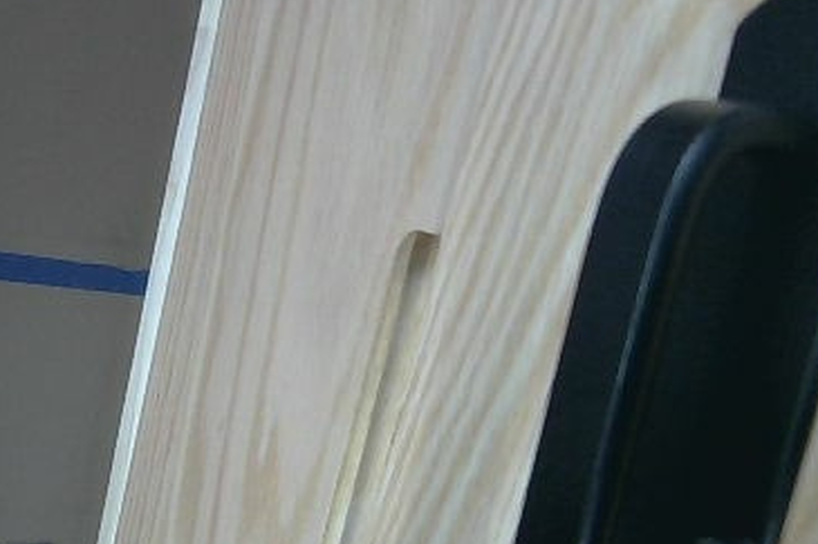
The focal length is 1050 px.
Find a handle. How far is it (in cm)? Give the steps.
Location: (729, 231)
Edges: (553, 390), (799, 460)
Apparent size = √((799 - 553)² + (460 - 390)²) = 256 px
Real size ≈ 3.8 cm
Depth = focal length × real size / apparent size = 1050 × 3.8 / 256 = 15.6 cm
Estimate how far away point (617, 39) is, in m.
0.190
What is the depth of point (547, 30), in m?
0.206
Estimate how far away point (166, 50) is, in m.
0.353
